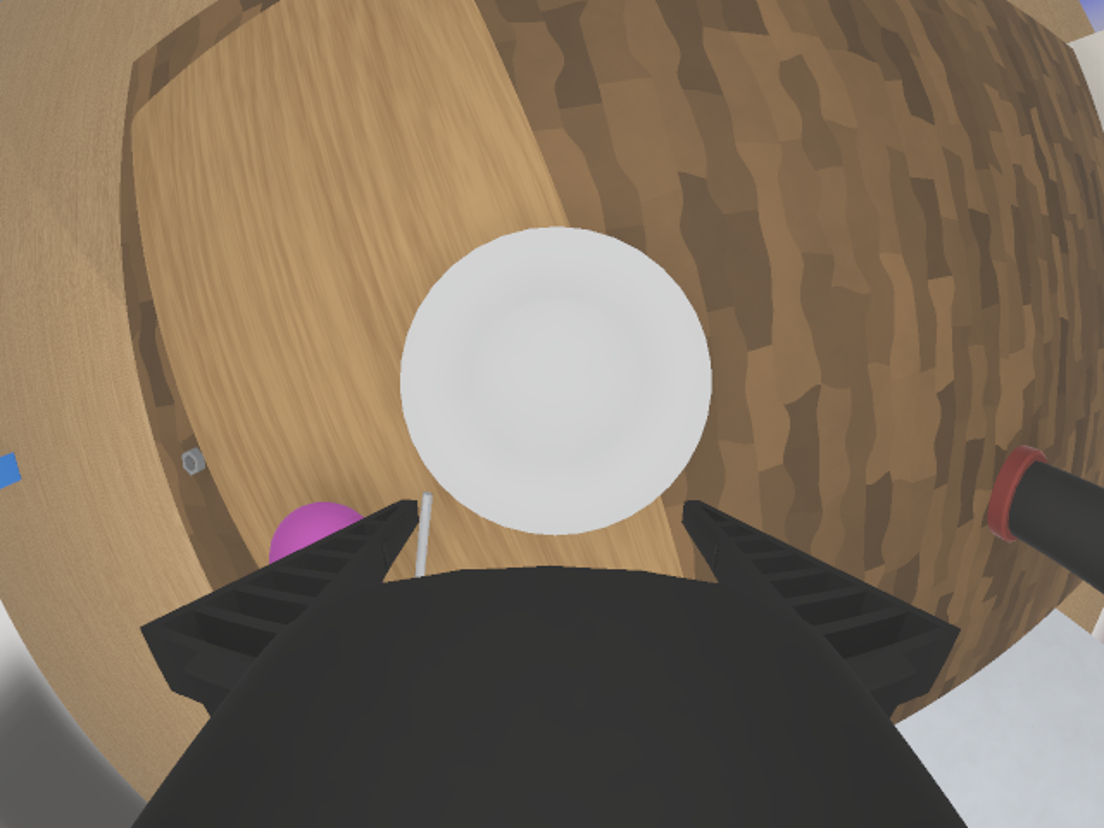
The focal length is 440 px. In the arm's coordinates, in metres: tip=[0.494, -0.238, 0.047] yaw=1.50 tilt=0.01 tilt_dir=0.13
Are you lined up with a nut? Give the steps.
Nut: pixel (190, 459)
Where the gripper would land: (550, 422)
Offset right in the image ≈ -0.251 m
Offset up in the image ≈ -0.030 m
Image right, in the arm's axes = (cos(yaw), sin(yaw)) = (cos(1.50), sin(1.50)) = (0.071, 0.997)
Image up, in the arm's axes = (-sin(yaw), cos(yaw)) = (-0.997, 0.071)
Move = offset right × image right + offset up × image up = -0.251 × (0.071, 0.997) + (-0.030) × (-0.997, 0.071) = (0.012, -0.252) m
New position = tip + move = (0.494, -0.238) + (0.012, -0.252) = (0.506, -0.490) m
Distance to move = √(0.012² + (-0.252)²) = 0.252 m
Lined up (within 0.02 m)? 0.252 ≥ 0.02, so no
